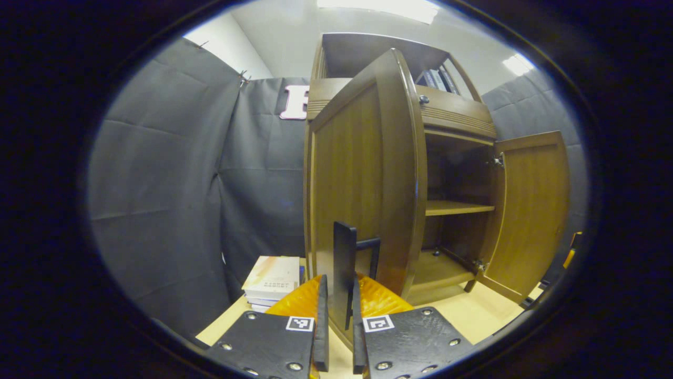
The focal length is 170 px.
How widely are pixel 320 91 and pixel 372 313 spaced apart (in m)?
0.50

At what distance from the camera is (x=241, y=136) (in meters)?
0.91

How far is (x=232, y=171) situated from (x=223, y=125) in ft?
1.17

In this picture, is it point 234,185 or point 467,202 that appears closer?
point 467,202

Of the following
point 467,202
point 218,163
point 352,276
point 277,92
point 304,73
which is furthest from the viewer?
point 304,73

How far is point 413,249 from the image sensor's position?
0.12 meters

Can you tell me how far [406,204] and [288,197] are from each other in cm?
92.8

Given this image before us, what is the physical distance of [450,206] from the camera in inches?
16.90

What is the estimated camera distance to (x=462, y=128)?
13.98 inches

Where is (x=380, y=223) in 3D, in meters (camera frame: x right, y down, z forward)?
(0.043, 0.034, 0.152)

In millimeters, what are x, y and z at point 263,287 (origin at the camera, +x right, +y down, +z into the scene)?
(-230, 347, 424)

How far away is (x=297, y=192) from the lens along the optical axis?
39.35 inches

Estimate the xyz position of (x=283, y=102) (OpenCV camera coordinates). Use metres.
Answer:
(-0.371, -0.726, 1.015)

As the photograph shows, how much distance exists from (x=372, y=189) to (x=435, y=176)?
28.05 inches

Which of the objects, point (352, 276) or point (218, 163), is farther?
point (218, 163)

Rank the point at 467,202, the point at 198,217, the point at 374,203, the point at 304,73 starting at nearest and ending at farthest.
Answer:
the point at 374,203 < the point at 467,202 < the point at 198,217 < the point at 304,73

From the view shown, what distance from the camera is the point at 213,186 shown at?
0.77m

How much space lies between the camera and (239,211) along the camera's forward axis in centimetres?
90.1

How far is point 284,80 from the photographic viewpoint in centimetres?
103.6

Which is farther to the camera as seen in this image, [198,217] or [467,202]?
[198,217]

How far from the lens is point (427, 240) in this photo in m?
0.74

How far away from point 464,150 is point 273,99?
4.018ft
